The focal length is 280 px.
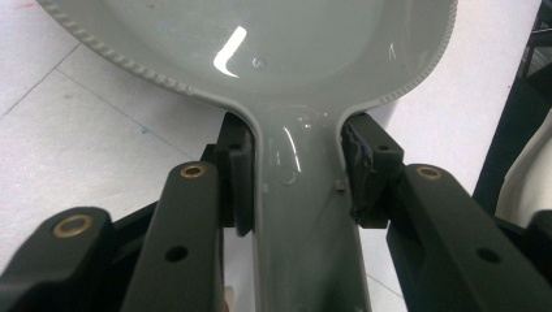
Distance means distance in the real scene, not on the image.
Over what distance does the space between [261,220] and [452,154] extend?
12.9 centimetres

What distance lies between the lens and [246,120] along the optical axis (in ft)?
0.291

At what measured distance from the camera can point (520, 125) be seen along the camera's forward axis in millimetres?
323

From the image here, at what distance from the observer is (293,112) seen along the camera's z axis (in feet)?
0.322

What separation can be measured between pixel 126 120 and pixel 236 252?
0.072 meters

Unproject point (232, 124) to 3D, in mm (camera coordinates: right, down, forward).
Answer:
(-14, -10, 92)

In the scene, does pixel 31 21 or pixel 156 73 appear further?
pixel 31 21

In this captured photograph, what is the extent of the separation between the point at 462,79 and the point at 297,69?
0.118 m

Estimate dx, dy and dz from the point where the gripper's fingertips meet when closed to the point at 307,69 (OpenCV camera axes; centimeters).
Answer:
(0.8, -3.1, 0.9)

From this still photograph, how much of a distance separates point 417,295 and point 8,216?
13.3 cm

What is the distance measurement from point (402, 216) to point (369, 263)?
6.7 centimetres

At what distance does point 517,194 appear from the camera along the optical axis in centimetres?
28.9

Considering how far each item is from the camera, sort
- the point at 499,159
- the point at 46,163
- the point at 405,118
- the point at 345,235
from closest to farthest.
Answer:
the point at 345,235, the point at 46,163, the point at 405,118, the point at 499,159

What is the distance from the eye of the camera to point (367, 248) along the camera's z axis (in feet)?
0.436

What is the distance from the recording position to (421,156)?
5.94 inches

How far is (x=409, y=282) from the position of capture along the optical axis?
0.070 m

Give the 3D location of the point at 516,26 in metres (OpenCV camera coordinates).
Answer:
(0.165, -0.089, 0.193)

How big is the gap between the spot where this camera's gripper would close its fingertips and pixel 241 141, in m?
0.030

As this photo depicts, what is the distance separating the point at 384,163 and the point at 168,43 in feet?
0.275

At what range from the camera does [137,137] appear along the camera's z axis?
0.386 feet

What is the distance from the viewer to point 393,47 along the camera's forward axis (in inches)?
4.82

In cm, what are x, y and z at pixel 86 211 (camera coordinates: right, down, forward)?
(-4.1, 1.2, 6.0)

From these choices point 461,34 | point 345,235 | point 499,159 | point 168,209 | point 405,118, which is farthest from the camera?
point 499,159

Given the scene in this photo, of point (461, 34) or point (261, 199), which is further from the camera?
point (461, 34)

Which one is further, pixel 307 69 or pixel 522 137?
pixel 522 137

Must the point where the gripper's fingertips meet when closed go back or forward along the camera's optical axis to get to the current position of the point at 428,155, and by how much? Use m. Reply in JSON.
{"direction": "forward", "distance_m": 0.045}

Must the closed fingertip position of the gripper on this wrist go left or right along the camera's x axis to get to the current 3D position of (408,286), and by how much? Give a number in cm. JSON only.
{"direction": "right", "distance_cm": 2.9}
